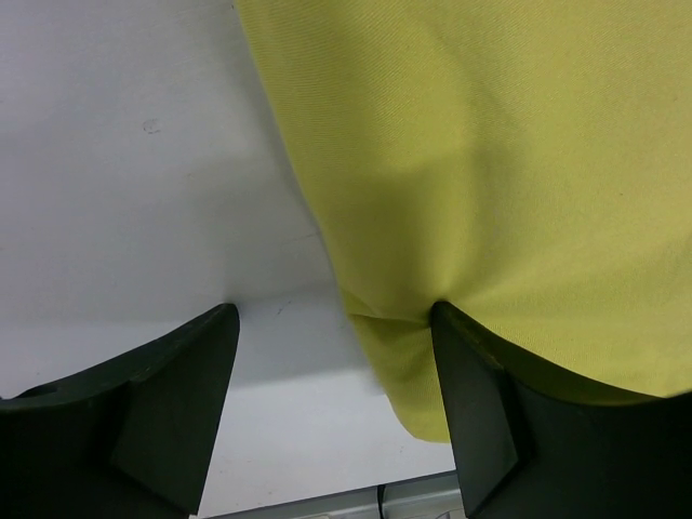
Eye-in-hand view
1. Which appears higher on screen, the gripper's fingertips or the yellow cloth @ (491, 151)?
In the image, the yellow cloth @ (491, 151) appears higher than the gripper's fingertips.
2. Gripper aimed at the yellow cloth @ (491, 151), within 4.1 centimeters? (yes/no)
No
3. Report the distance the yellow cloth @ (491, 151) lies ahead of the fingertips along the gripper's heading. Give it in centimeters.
Close to 1.5 centimeters.
